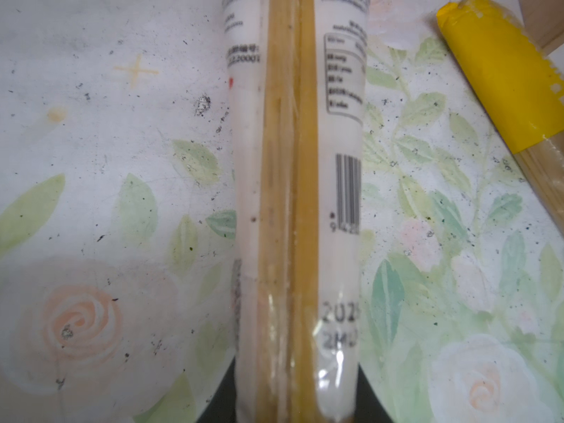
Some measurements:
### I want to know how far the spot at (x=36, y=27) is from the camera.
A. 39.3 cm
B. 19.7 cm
B.

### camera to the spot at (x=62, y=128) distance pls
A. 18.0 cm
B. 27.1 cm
A.

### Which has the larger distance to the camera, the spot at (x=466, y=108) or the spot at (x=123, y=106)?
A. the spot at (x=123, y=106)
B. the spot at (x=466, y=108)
B.

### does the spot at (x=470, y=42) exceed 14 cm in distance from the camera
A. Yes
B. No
A.

